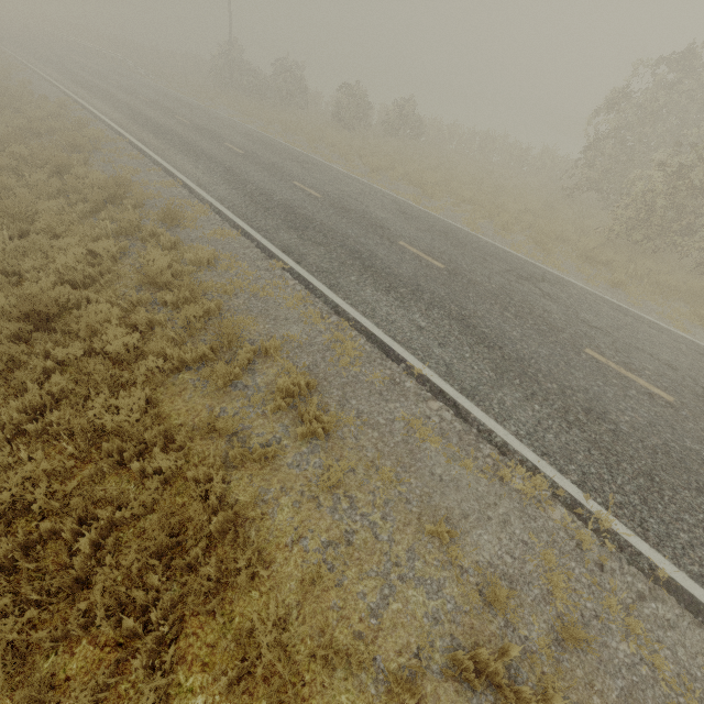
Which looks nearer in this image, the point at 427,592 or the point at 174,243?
the point at 427,592

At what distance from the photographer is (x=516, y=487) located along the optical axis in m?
5.18

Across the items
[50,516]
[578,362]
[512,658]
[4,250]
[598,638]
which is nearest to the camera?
[512,658]

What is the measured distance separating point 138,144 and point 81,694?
60.0ft

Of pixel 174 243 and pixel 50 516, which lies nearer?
pixel 50 516

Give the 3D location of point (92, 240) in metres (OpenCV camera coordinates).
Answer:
(-6.42, -2.77, 8.73)

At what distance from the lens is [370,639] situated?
12.1ft

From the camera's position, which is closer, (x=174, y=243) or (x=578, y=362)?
(x=578, y=362)

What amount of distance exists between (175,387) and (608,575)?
6777 millimetres

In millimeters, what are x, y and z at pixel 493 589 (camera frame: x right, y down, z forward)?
(1588, 2663, 3955)

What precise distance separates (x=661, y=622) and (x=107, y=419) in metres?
7.37

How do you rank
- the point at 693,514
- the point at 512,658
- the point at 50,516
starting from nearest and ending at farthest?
the point at 512,658 → the point at 50,516 → the point at 693,514

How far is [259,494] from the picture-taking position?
4.71 meters

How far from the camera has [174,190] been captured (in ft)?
39.8

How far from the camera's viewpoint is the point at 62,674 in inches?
130

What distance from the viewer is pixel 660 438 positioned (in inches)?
240

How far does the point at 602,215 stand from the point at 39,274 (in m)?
21.0

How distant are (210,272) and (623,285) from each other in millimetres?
12392

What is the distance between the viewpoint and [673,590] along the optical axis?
439 centimetres

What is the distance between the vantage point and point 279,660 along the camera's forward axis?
358 centimetres

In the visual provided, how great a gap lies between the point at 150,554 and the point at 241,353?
10.4ft

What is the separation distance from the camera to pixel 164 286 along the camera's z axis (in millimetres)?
7613

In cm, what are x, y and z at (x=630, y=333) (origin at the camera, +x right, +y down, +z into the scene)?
(691, -45, 872)
